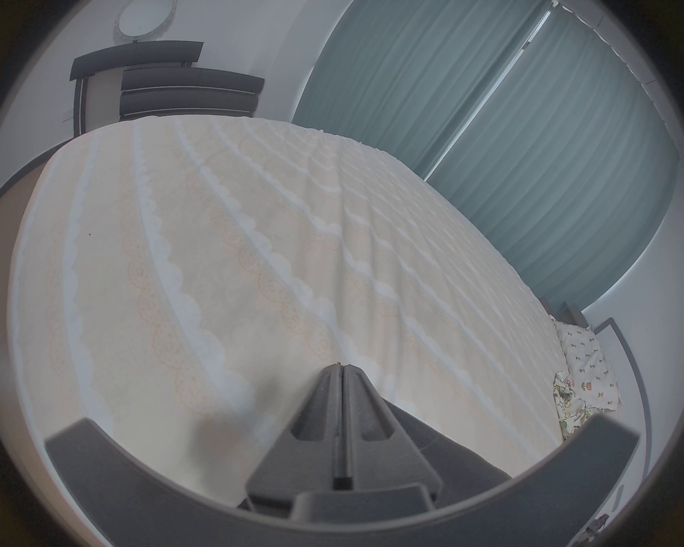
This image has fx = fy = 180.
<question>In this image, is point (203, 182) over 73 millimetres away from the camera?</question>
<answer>yes</answer>
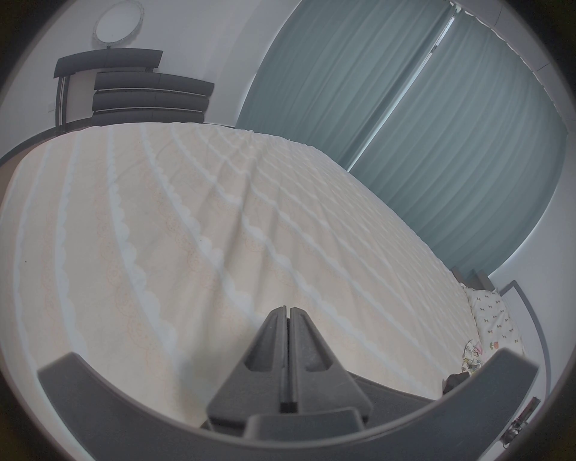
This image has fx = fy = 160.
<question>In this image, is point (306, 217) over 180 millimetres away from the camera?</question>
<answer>yes</answer>
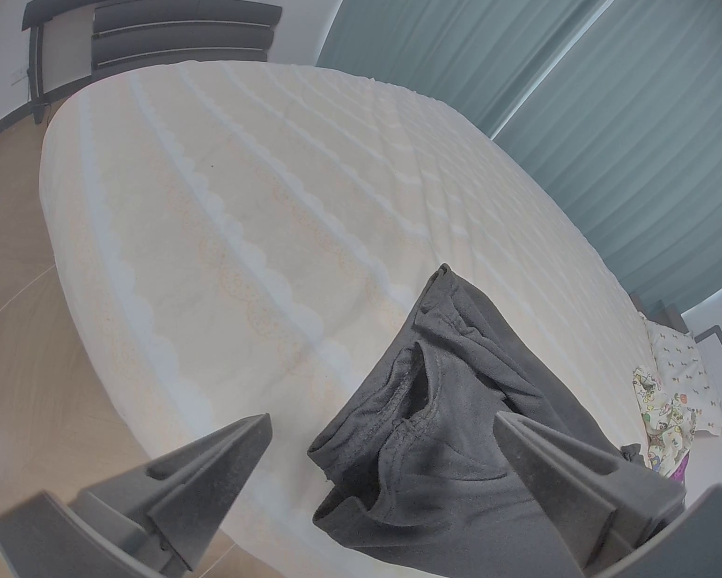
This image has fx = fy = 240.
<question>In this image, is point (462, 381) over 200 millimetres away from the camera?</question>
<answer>no</answer>
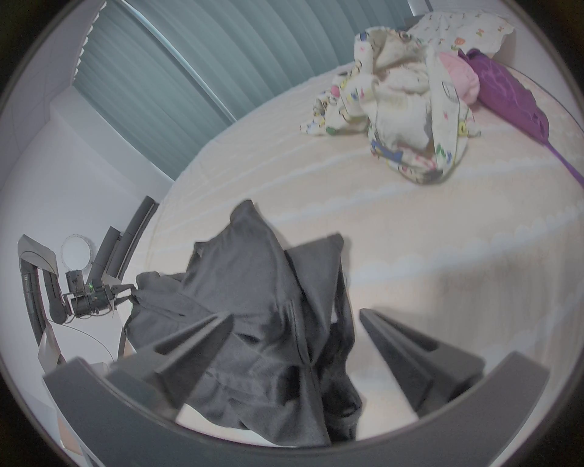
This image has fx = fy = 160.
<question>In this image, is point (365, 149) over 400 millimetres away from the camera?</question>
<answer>no</answer>
